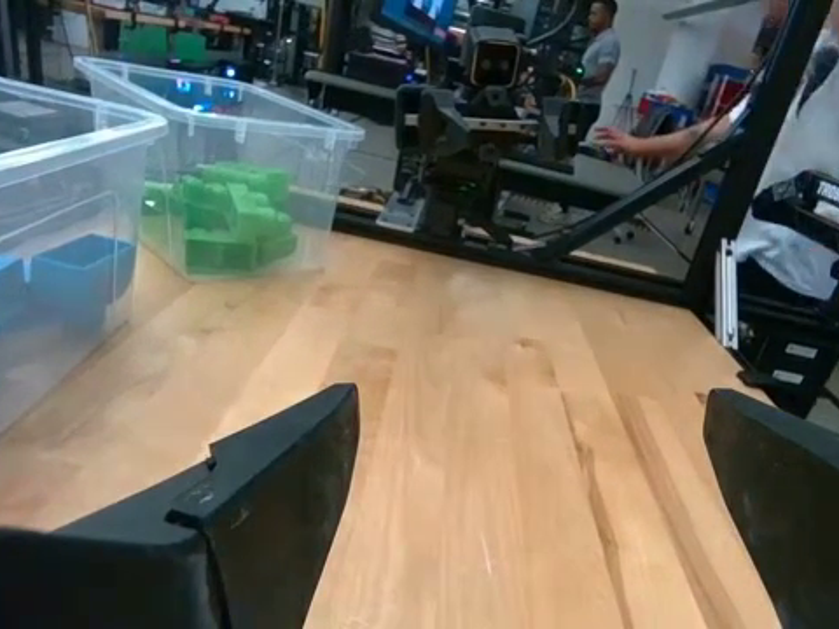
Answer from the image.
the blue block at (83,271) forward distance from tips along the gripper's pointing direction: 23.3 cm
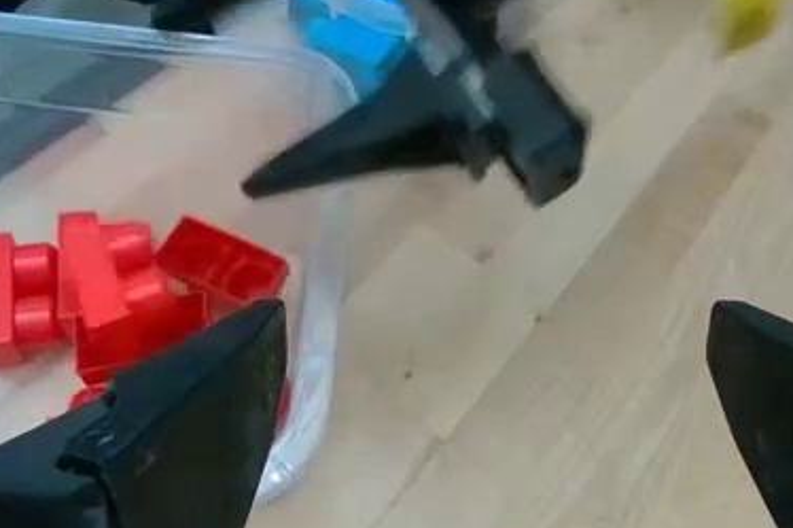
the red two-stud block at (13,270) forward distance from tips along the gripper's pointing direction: 23.7 cm
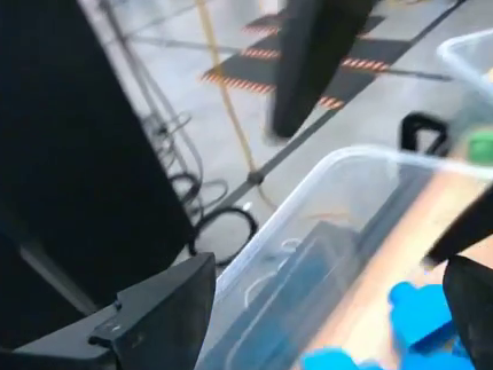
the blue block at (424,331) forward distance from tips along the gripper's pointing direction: 12.5 cm
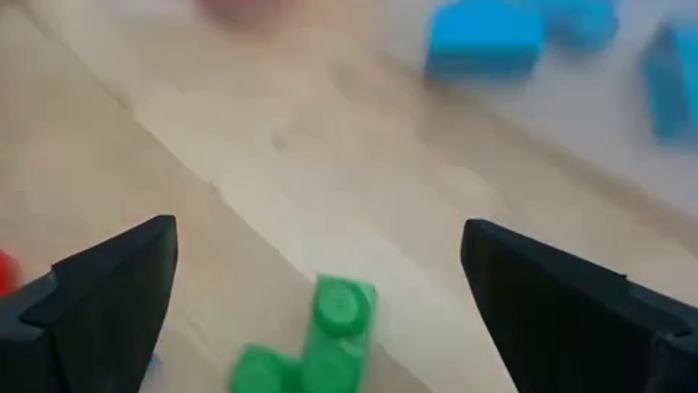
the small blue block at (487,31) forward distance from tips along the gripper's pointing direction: 19.1 cm
